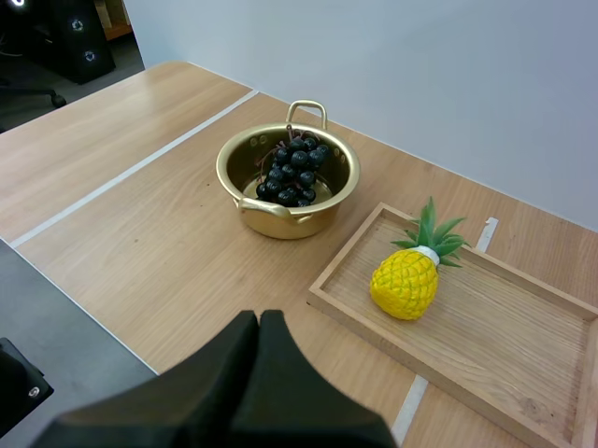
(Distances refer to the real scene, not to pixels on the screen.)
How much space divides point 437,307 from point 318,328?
12.7 cm

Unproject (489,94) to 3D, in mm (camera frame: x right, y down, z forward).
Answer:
(232, -164, 446)

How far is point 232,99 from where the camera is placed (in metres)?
0.64

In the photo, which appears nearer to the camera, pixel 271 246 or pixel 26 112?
pixel 271 246

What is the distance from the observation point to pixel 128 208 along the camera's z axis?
0.46 metres

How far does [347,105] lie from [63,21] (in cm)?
195.9

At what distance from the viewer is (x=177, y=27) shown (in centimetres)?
68.6

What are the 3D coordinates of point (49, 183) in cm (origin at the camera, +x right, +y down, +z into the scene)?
(-34.0, -5.9, 48.7)

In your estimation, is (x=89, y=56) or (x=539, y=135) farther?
(x=89, y=56)

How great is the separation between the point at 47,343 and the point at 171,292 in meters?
0.95

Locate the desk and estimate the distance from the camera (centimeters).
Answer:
(141, 234), 43.5 centimeters

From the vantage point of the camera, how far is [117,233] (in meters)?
0.43

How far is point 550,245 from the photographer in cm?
45.4

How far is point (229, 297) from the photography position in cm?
38.5

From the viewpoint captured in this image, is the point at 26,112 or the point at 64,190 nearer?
the point at 64,190

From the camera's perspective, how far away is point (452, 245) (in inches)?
14.23

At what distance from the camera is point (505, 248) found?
446mm

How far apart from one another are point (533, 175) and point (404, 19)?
0.26 metres

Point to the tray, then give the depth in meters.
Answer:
[505,327], 0.367 meters
